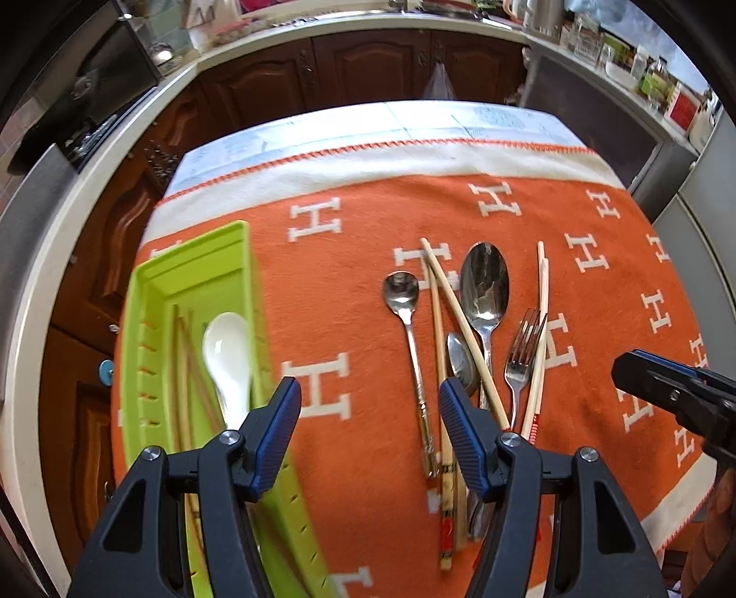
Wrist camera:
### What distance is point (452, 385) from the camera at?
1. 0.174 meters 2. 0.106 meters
2

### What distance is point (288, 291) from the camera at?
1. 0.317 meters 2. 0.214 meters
2

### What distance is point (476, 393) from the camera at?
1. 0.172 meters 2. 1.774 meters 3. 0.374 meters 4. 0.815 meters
1

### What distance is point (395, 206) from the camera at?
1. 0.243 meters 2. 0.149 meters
1

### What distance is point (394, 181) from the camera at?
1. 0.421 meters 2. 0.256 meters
2

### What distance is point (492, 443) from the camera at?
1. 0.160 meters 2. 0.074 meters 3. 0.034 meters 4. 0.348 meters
2

